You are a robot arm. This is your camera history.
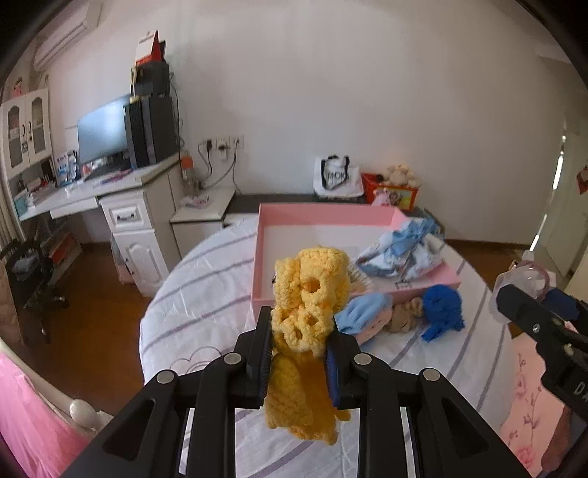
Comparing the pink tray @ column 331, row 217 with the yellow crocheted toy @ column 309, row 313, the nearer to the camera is the yellow crocheted toy.
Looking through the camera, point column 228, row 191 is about 1.50 metres away.
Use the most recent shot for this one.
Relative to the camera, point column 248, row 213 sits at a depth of 1.31 metres.
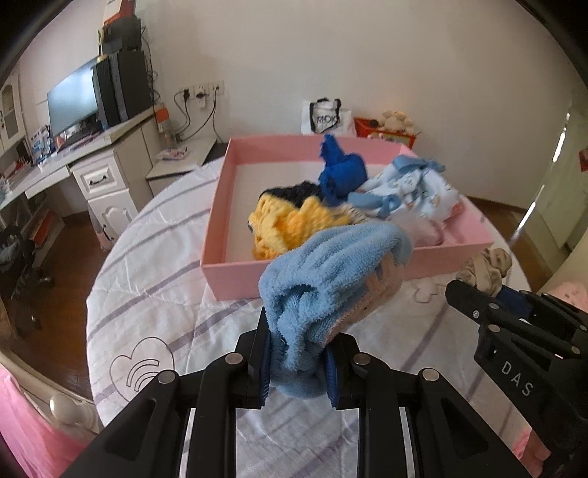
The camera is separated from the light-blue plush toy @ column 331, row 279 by 0.08 metres.
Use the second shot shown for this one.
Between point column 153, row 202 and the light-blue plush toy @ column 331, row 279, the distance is 0.34 metres.
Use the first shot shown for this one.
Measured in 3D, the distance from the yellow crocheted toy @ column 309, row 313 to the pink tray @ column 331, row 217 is 0.39 metres.
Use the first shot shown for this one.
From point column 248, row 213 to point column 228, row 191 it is 0.34 metres.
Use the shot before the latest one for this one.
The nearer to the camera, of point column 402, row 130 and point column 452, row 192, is point column 402, row 130.
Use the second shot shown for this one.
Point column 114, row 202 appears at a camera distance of 0.86 metres.
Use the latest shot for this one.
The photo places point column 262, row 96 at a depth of 1.10 metres.
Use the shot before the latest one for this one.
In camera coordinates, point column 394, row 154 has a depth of 1.52 metres.
